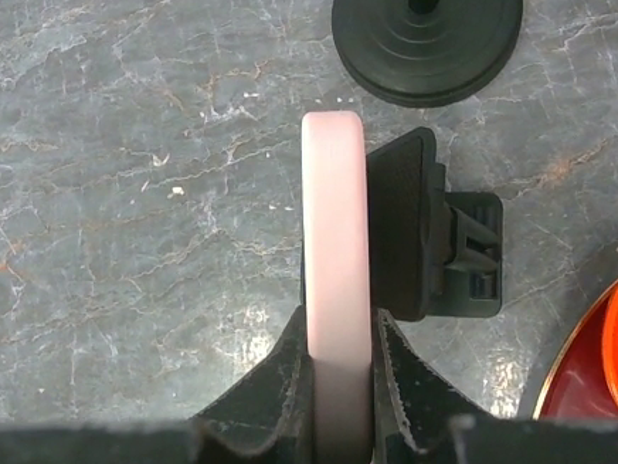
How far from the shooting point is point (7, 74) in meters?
0.405

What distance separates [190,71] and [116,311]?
6.34 inches

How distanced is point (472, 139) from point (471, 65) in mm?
41

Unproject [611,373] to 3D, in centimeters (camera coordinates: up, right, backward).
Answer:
(-6.1, 13.0, -22.6)

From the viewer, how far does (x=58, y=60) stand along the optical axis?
39.6 cm

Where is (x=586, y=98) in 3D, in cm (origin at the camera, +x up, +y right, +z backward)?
(7.6, 15.8, -30.3)

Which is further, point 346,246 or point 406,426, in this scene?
point 346,246

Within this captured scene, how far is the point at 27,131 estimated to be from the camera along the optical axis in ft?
1.295

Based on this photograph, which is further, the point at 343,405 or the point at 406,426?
the point at 343,405

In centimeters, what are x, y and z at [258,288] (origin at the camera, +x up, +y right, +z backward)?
(-3.4, -3.0, -33.8)

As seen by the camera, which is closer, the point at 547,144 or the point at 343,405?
the point at 343,405

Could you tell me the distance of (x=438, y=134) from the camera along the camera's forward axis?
322 mm

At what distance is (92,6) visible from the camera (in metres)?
0.394

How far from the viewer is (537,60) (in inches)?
12.31

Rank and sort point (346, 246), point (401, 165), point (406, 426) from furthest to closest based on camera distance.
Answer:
point (401, 165) → point (346, 246) → point (406, 426)

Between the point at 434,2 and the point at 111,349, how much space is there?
285 mm

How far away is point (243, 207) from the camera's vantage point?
1.139 ft

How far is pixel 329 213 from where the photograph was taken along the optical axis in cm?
10.3

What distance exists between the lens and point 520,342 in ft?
0.969

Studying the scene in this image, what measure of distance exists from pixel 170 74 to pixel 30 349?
0.660 ft

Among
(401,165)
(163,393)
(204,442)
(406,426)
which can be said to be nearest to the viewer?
(204,442)

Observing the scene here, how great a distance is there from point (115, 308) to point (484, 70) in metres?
0.267

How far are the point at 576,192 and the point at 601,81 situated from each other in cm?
6.6
